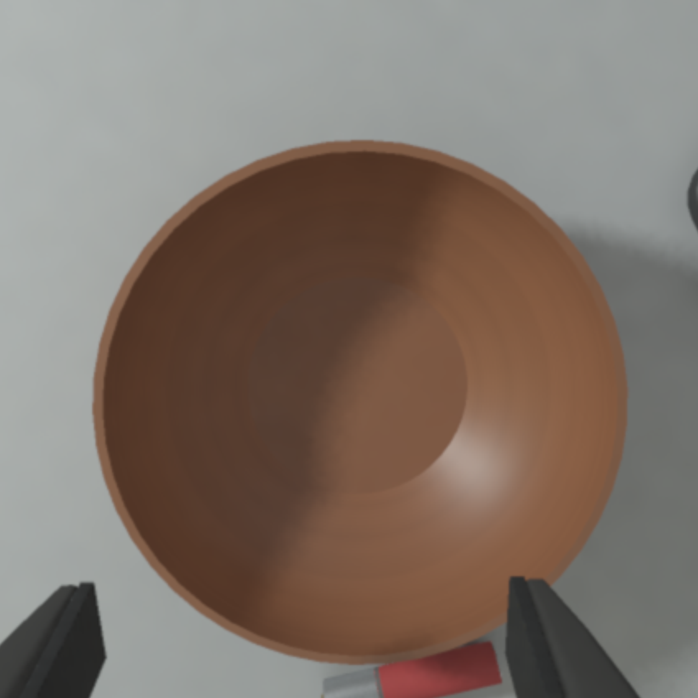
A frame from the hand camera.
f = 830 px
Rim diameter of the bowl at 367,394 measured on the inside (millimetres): 102
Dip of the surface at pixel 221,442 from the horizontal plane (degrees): 38
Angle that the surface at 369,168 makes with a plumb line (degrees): 21
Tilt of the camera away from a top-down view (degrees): 7
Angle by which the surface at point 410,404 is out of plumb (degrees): 90
